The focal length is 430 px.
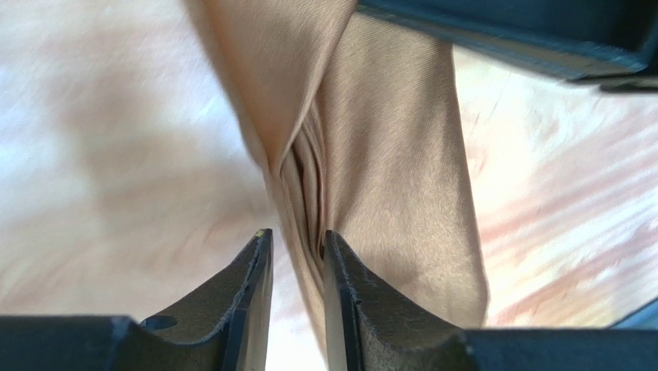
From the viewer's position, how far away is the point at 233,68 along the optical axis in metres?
0.135

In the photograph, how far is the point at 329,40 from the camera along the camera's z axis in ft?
0.454

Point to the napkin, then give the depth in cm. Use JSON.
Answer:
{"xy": [387, 174], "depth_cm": 17.9}

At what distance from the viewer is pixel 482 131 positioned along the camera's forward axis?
199 mm

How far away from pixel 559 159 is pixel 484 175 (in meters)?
0.055

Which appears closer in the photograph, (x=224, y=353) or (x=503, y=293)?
(x=224, y=353)

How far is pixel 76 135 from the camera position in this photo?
4.67 inches

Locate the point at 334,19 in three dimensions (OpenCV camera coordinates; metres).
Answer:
(0.002, -0.052, 0.135)

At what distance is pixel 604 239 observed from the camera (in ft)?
0.931

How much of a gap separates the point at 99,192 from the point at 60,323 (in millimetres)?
107

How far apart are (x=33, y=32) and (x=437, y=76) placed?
13.9 centimetres

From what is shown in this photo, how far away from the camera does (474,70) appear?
185 mm

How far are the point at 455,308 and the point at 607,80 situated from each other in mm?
136

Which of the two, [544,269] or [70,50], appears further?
[544,269]

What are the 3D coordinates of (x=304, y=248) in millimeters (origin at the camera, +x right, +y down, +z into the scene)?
(-10, 25, 170)

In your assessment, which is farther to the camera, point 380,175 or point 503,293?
point 503,293

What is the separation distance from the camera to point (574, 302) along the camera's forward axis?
0.954 feet

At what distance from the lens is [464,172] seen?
19.9 cm
